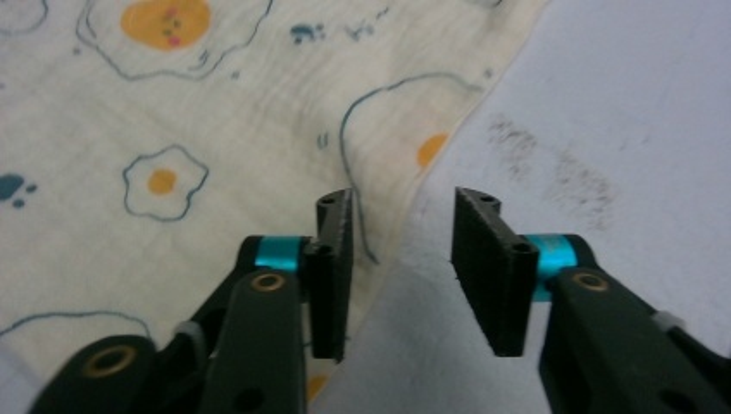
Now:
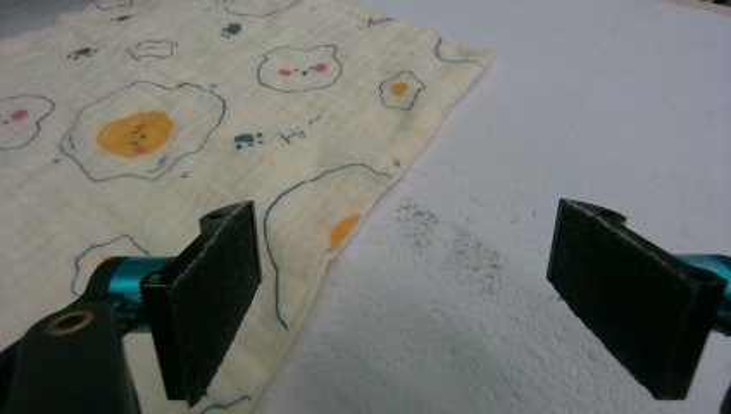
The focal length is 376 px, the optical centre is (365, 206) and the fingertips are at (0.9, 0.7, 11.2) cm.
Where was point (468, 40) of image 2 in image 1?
out of view
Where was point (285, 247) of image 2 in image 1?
[367, 167]
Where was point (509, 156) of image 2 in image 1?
[617, 69]
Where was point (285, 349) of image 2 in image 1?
[378, 285]
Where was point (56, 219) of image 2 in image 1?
[90, 124]
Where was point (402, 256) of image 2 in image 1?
[498, 182]
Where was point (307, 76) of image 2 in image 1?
out of view
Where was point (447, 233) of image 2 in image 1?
[548, 158]
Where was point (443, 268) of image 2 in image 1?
[546, 198]
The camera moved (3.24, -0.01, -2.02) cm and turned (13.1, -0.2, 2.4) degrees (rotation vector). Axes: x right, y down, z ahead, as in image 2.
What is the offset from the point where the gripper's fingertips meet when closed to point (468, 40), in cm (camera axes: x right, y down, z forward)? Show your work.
Match in image 1: out of view, so can't triangulate
Depth ≈ 25.0 cm
Right of the camera = (x − centre x) × depth / focal length = (468 − 365) × 25.0 / 376 = 6.8 cm
Down from the camera = (y − centre y) × depth / focal length = (40 − 206) × 25.0 / 376 = -11.0 cm
Offset = (right, down, depth) − fingertips = (6.8, -11.0, 25.0) − (0.9, 0.7, 11.2) = (5.9, -11.7, 13.8) cm
Would closing now pinch that exact spot? no
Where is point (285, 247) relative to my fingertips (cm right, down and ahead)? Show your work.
Match in image 1: (367, 167)
Lens distortion: small
With the camera's turn undone = (367, 167) rotated by (-13.1, 0.2, -2.4) degrees = (368, 253)
Disparity in x = 368 − 285 = 83 px
Pixels from centre = 368 − 365 = 3 px
Depth = (focal length × move right − pixels from centre × move ahead) / disparity = (376 × 3.24 − 3 × (-2.02)) / 83 = (1218.24 − (-6.06)) / 83 = 1224.3 / 83 = 14.8 cm
Right of the camera = (x − centre x) × depth / focal length = (285 − 365) × 14.8 / 376 = -3.1 cm
Down from the camera = (y − centre y) × depth / focal length = (247 − 206) × 14.8 / 376 = 1.6 cm
Offset = (right, down, depth) − fingertips = (-3.1, 1.6, 14.8) − (0.9, 0.7, 11.2) = (-4.0, 0.9, 3.6) cm
Would closing now pinch that exact spot? no
